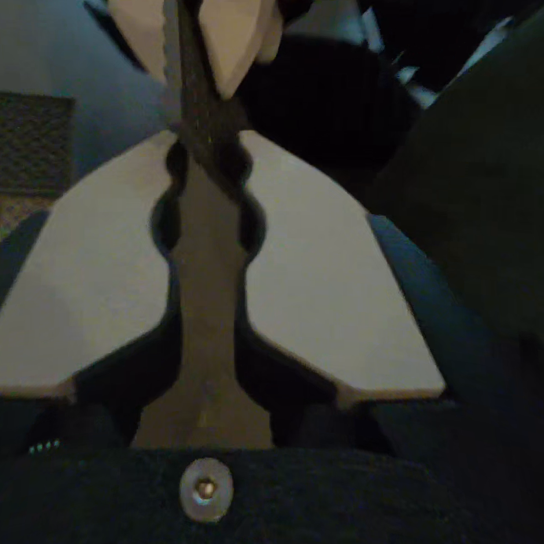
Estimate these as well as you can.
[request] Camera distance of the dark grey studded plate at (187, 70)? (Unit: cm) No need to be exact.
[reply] I'd estimate 11 centimeters.
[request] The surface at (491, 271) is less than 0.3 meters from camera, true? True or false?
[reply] true
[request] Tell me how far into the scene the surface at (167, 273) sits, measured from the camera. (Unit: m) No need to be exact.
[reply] The surface at (167, 273) sits about 0.08 meters away.
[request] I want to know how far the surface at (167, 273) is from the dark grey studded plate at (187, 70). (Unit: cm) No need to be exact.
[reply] That's roughly 6 centimeters.
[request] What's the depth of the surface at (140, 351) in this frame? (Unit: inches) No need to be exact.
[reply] Its depth is about 3 inches.
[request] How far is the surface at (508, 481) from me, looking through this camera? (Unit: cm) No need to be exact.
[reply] The depth is 6 centimeters.
